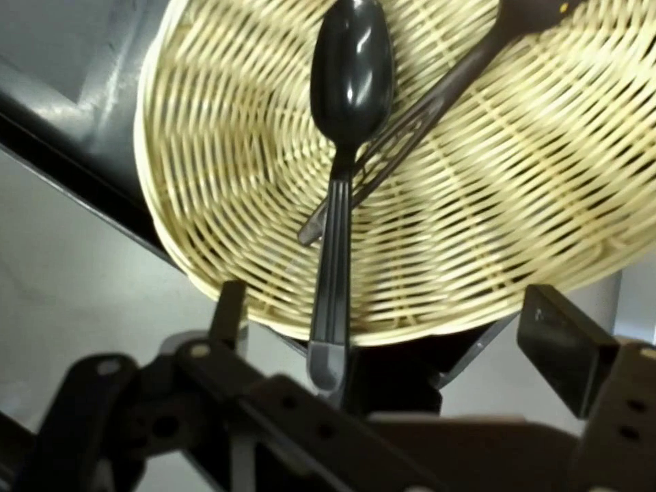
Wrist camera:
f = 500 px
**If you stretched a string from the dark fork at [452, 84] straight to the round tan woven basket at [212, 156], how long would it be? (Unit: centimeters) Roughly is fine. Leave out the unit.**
10

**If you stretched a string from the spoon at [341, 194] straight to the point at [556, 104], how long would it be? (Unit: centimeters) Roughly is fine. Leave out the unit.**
9

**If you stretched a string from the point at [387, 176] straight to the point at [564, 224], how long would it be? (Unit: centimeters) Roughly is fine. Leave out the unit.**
7

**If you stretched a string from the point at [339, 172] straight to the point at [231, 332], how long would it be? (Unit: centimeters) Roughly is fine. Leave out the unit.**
11

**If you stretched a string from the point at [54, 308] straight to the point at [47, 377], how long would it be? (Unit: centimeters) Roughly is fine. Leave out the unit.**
27

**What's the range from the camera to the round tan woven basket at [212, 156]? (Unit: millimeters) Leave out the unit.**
218

